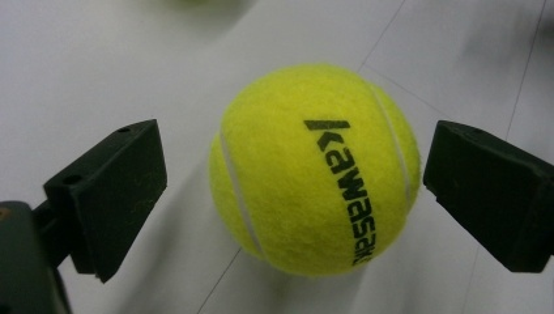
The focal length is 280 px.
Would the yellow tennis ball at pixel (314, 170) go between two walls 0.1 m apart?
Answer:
yep
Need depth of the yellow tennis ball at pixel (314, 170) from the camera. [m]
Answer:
0.06
